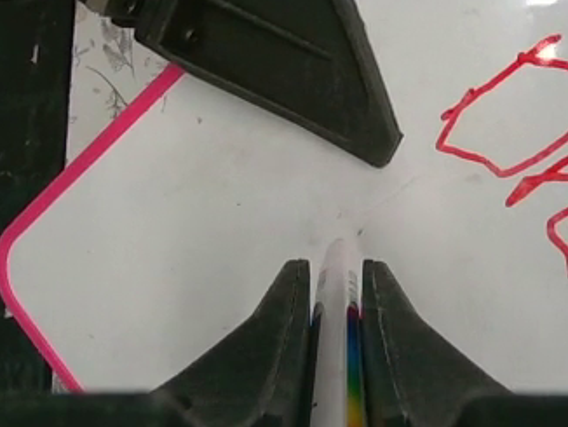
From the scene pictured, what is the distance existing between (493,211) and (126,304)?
5.55 inches

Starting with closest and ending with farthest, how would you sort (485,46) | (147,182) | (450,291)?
(485,46) < (450,291) < (147,182)

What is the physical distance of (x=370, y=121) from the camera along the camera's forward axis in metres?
0.206

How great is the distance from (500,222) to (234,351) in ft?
0.437

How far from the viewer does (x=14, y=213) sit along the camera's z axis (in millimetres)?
391

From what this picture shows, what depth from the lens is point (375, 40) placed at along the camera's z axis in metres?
0.207

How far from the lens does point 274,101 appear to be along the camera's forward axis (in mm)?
212

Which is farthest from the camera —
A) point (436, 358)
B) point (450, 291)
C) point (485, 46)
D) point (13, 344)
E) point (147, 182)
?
point (13, 344)

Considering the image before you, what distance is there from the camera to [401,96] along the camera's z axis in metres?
0.209

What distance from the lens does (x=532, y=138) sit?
7.78 inches

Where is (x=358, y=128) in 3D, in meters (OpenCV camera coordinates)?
(0.023, -0.026, 0.208)

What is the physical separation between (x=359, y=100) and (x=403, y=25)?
2.6 centimetres

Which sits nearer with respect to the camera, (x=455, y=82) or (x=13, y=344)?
(x=455, y=82)

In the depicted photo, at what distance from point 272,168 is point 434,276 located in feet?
0.212

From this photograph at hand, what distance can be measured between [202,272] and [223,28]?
8.8 centimetres

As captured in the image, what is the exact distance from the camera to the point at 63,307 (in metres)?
0.276

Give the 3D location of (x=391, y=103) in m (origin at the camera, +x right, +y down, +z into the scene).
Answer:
(0.033, -0.034, 0.210)

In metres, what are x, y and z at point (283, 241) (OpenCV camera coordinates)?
(0.000, 0.009, 0.236)

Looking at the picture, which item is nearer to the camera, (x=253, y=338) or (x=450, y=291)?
(x=253, y=338)

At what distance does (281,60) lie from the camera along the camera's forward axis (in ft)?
0.683

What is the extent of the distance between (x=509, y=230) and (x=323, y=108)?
0.225 feet

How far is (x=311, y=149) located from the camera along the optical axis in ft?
0.740
